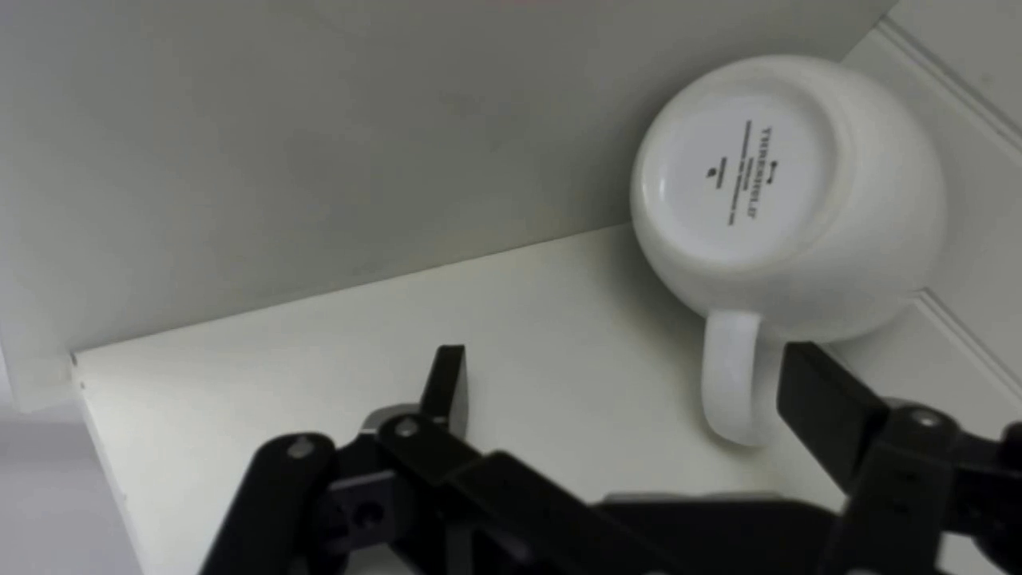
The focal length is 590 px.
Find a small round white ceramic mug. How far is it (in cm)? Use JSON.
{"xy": [806, 200], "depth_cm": 16.6}
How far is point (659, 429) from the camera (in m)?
0.20
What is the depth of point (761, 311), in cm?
18.1
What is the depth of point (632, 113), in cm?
18.6
